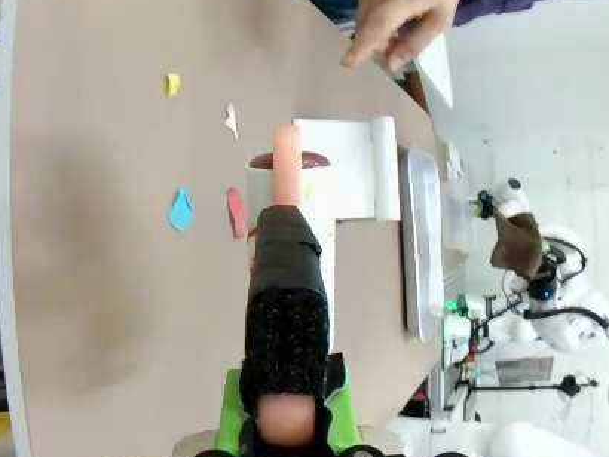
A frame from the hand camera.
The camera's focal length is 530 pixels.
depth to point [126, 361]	12 in
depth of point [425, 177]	46 in
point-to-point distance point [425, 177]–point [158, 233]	36 in
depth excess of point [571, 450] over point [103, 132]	28 in
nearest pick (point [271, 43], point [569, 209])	point [271, 43]
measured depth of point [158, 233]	13 in
